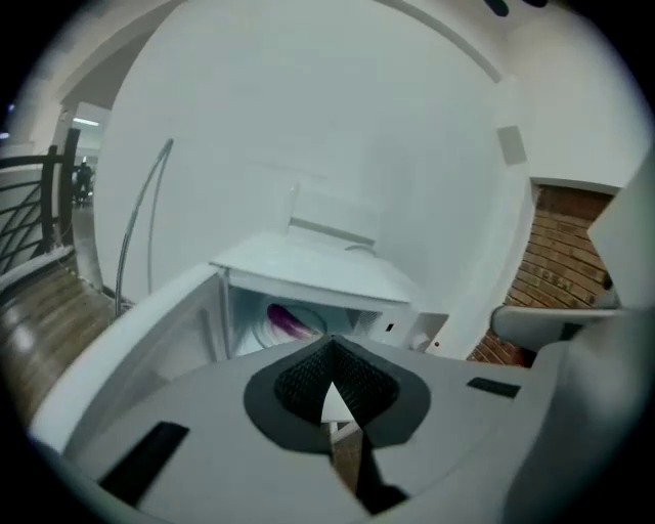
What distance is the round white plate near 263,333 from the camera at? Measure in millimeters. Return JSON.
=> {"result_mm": 348}
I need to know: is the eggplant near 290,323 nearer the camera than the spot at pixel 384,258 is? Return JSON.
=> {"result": true}
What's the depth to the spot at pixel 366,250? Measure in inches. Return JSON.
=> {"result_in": 21.0}
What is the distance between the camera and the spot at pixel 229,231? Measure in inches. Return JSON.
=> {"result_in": 19.4}
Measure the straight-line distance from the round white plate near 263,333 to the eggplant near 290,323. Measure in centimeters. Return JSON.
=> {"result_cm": 7.5}
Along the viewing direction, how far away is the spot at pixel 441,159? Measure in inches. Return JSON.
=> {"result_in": 19.2}
